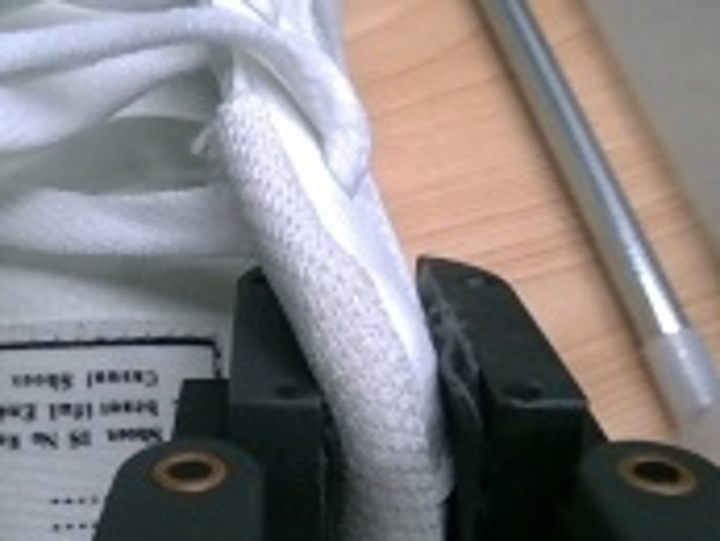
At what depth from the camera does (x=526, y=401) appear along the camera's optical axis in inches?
3.12

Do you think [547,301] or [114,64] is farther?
[547,301]

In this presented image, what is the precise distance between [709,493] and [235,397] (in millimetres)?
39

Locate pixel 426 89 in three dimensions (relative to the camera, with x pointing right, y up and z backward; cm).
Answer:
(1.5, 4.2, -21.4)

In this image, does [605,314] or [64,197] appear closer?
[64,197]

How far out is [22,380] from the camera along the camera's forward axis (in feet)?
0.330

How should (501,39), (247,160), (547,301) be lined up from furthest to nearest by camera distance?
1. (501,39)
2. (547,301)
3. (247,160)

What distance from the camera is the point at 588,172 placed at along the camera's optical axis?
20.5 cm

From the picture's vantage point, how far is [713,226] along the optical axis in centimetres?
21.0

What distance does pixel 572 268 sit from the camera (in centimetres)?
20.2

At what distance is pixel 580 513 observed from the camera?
7.4 cm

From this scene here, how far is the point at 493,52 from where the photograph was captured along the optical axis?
0.734 feet

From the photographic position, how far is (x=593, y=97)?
0.728ft

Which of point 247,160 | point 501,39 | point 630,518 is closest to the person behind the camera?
point 630,518

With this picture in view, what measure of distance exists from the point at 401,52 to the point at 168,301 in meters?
0.128

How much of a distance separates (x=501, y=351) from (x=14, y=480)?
0.186 ft

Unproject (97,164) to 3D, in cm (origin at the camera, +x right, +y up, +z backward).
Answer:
(-3.1, 1.2, -10.5)

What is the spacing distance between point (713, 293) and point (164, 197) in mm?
142

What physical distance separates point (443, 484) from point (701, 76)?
6.87 inches

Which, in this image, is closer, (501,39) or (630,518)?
(630,518)

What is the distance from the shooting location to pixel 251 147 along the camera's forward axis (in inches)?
3.64

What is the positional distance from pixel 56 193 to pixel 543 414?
0.060 meters

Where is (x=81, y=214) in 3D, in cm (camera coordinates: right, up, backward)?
(-3.2, 0.6, -10.2)
